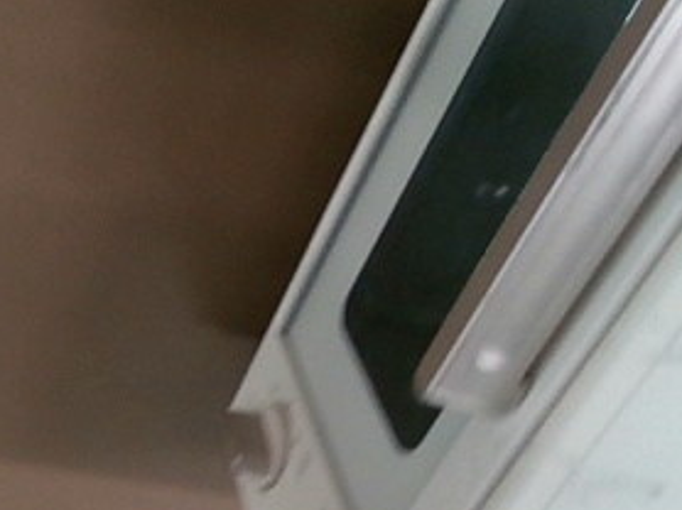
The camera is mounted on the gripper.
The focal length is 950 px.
<question>For the log: distance between point x=469, y=496 and point x=180, y=55 (centimeters)?</question>
<answer>About 21.1 cm.</answer>
<question>Need to know if point x=153, y=393 is further from the camera than point x=469, y=496.</question>
<answer>Yes.</answer>
<question>Distance from point x=153, y=378 to point x=153, y=393 (centimeters)?</question>
<answer>About 1.0 cm.</answer>
<question>For this image, is the camera closer to point x=180, y=55 or not, when compared with point x=222, y=479?</question>
<answer>Yes.</answer>
<question>Point x=153, y=378 and point x=332, y=366: which of them is farther from the lens?</question>
<answer>Point x=153, y=378.</answer>
<question>Please tell me the depth of point x=197, y=221 as seen from the camera. In centimeters, please.</question>
<answer>About 42.4 cm.</answer>
